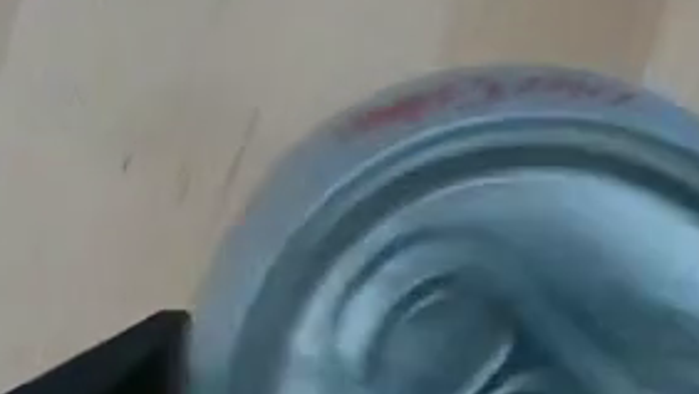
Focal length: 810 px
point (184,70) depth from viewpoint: 18 centimeters.
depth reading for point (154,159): 18 centimeters.
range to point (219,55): 18 centimeters.
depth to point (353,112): 18 centimeters.
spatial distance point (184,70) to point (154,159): 2 centimeters.
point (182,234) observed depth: 18 centimeters.
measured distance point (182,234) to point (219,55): 4 centimeters.
